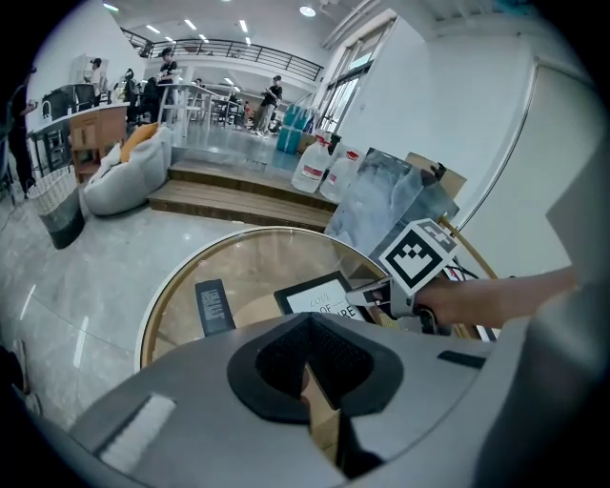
Let me know the depth of the surface at (282,241). In inches, please.
approx. 15.6 inches
Looking at this photo, is the surface at (274,116) farther from the camera than the surface at (432,298)? True or false?
true
What depth would a depth sensor at the camera report for the surface at (209,310)? In inches, please.
approx. 6.8 inches
Checking: how far is the surface at (326,289) from the surface at (279,228)? In inches, please.
approx. 8.5 inches
